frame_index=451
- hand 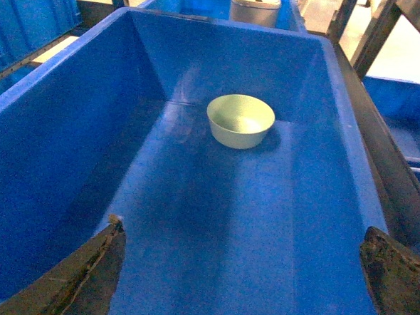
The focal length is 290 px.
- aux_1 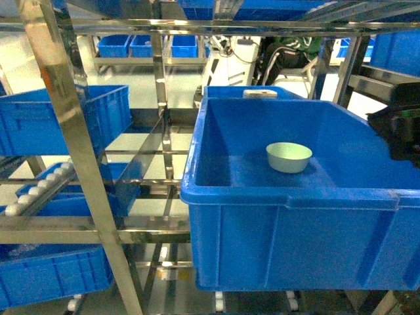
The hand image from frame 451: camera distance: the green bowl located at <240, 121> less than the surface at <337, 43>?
Yes.
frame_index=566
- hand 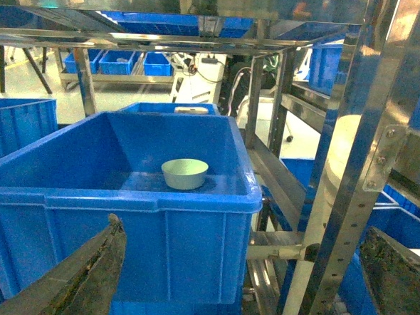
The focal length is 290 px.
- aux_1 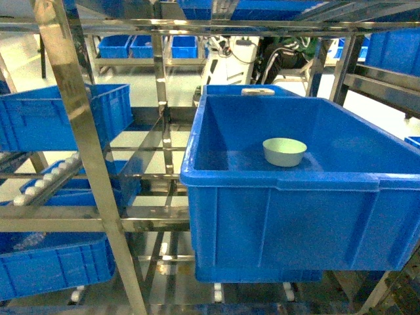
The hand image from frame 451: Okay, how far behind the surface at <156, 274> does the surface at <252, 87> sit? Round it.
21 centimetres.
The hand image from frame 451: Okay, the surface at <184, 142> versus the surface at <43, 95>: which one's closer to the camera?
The surface at <43, 95>.
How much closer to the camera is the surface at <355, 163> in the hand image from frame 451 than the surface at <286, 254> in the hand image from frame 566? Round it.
28 centimetres.
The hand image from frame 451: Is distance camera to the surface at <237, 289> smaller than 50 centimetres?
Yes.
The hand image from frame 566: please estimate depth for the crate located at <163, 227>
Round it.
32 centimetres.
